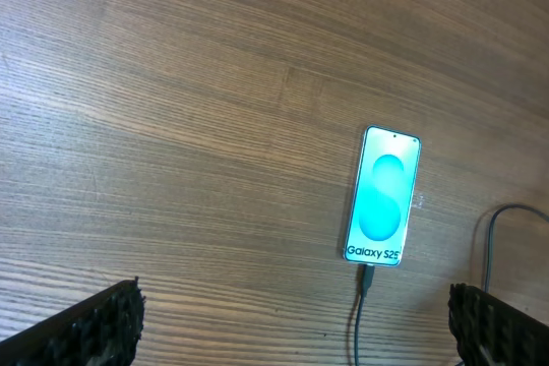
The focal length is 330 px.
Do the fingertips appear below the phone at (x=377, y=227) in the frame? Yes.
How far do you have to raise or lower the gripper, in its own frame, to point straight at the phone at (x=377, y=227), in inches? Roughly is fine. Down 5 in.
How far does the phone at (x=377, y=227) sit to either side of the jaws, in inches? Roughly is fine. Right 3 in.
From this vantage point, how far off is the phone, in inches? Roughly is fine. 14 in.
